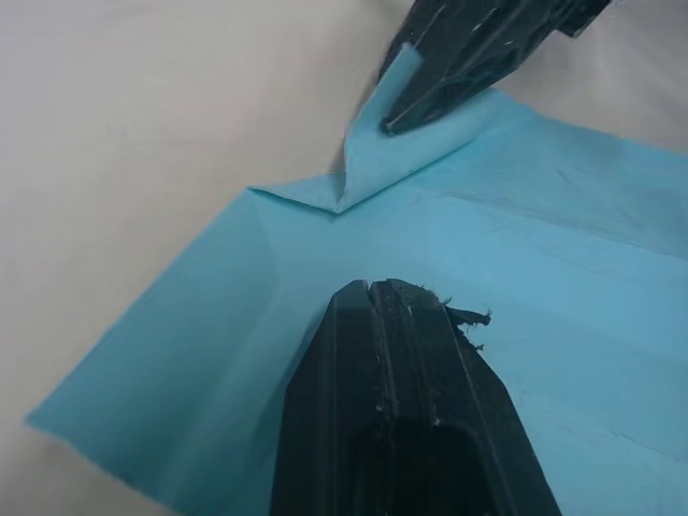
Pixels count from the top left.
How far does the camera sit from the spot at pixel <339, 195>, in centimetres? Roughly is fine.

11 centimetres

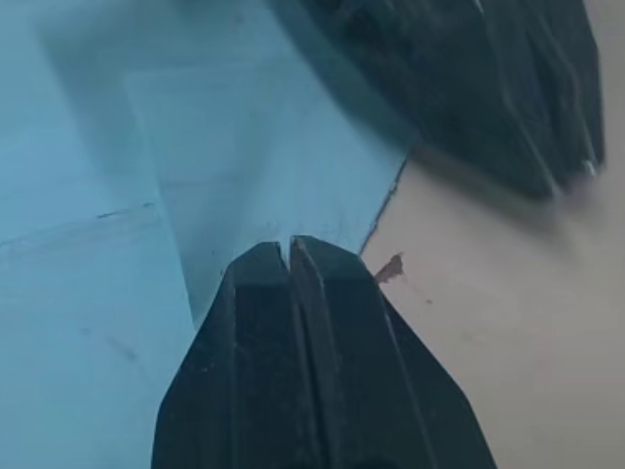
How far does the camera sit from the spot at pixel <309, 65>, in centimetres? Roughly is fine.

13 centimetres

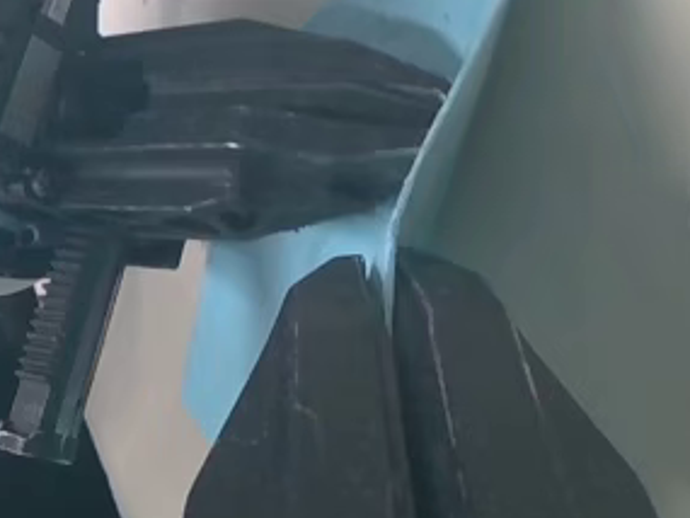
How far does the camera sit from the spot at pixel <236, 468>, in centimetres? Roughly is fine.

7 centimetres

